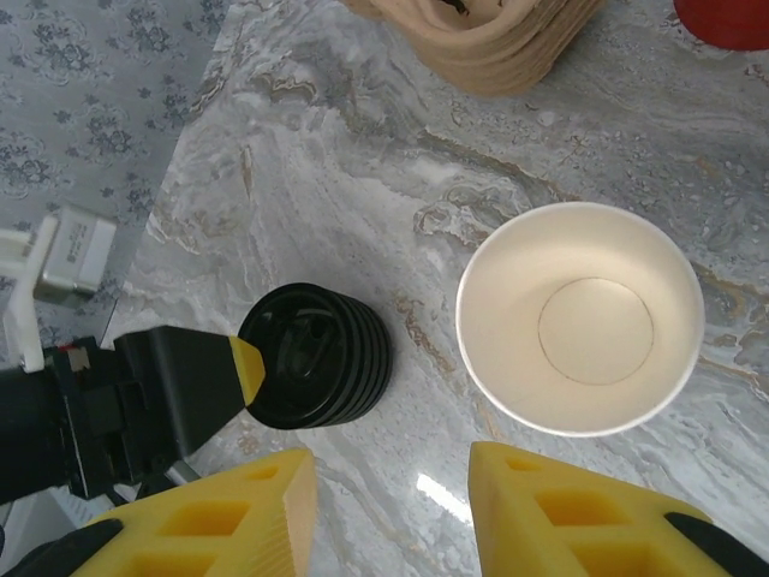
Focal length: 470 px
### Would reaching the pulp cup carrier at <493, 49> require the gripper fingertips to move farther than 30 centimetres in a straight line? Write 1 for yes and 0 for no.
0

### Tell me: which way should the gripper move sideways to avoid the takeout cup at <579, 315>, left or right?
Left

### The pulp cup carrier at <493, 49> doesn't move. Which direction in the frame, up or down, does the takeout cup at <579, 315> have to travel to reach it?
Up

